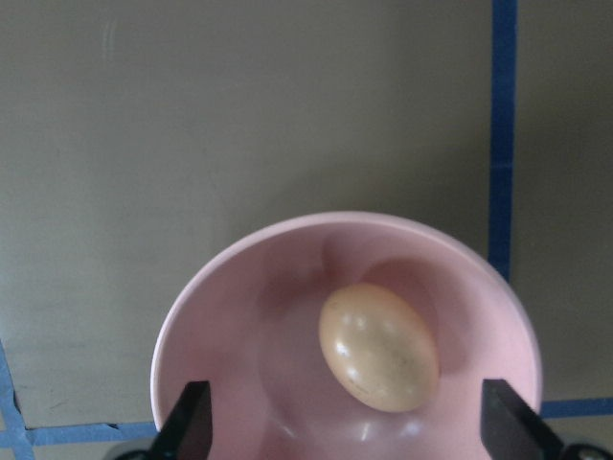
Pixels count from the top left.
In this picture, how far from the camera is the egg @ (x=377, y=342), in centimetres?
Looks like 17.0 cm.
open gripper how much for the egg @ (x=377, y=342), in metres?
Around 0.042 m across.
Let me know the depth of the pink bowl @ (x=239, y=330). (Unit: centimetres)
18.8 cm, roughly.
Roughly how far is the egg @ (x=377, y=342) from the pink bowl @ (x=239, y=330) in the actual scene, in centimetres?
Around 5.9 cm.
